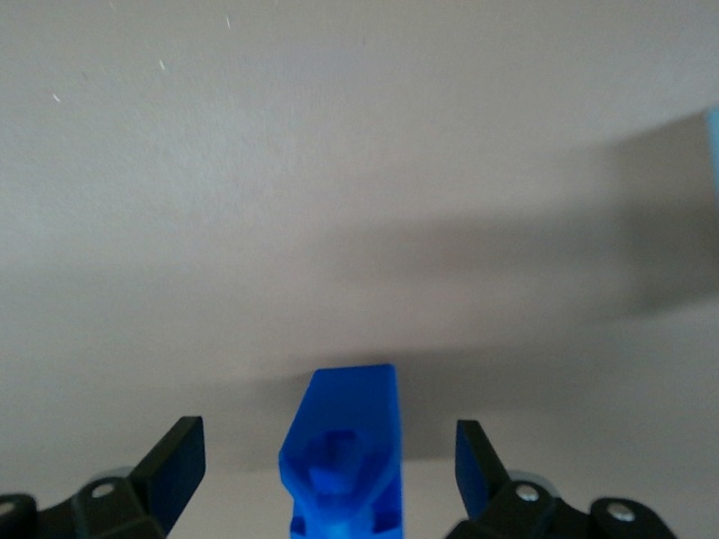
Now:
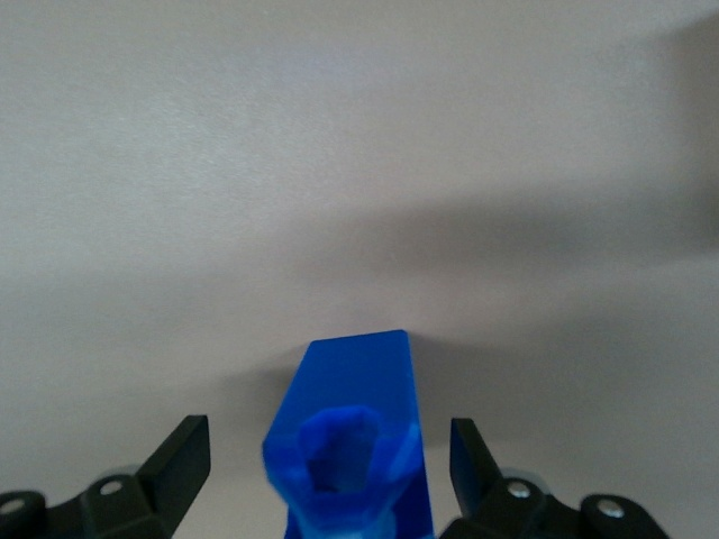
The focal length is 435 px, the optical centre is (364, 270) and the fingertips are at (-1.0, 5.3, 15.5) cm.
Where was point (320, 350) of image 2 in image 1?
[323, 379]
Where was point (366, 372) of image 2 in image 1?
[361, 397]
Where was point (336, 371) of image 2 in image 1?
[338, 394]
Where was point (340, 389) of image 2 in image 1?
[341, 410]
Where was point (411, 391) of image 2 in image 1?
[394, 416]
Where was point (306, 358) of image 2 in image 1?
[311, 385]
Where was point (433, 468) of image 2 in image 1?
[412, 476]
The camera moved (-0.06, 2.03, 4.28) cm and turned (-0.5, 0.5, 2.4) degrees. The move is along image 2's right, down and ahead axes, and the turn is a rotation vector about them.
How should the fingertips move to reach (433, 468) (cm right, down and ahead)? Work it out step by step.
Same point in image 1: (412, 476)
Lens distortion: small, but the shift is too small to rely on once the turn is undone
Depth ≈ 20.7 cm
Right of the camera ≈ 3.3 cm
Down from the camera ≈ 9.6 cm
From the fingertips = (right, down, depth) - fingertips = (3.3, 9.6, 20.7) - (-1.0, 5.3, 15.5) = (4.3, 4.3, 5.2) cm
Would closing now pinch that exact spot? no
